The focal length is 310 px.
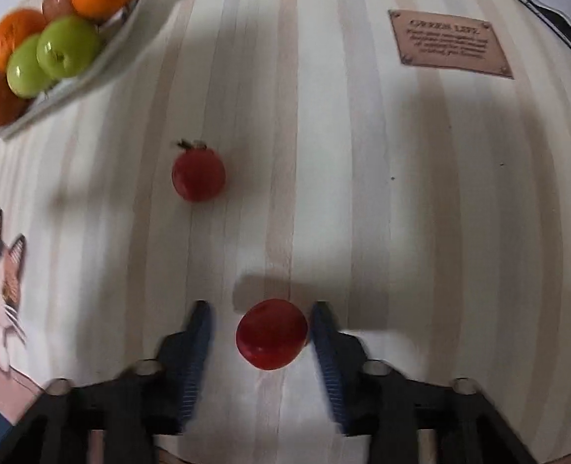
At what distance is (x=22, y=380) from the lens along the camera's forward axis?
0.17 m

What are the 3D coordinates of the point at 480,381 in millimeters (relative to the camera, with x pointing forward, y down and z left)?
(113, 71, -96)

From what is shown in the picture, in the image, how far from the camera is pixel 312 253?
0.14 metres

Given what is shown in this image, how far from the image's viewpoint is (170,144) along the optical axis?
16.5 centimetres

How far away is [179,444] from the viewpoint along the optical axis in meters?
0.14

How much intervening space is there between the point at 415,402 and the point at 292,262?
87 mm

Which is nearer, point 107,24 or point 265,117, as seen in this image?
point 265,117

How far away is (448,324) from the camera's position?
0.398 ft

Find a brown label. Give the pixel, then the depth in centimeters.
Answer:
(451, 44), 13.8 centimeters

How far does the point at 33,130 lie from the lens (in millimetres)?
207

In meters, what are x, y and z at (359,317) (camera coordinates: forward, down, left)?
(0.131, 0.038, -0.033)

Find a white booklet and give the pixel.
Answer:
(559, 10)

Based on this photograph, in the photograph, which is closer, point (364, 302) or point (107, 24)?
point (364, 302)

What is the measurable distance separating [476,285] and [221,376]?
5.15 inches

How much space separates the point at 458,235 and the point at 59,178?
26.4cm

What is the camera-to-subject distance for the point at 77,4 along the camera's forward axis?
13.8cm

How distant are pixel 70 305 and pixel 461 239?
237mm

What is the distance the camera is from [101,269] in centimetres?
16.4

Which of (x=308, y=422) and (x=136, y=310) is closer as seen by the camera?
(x=308, y=422)
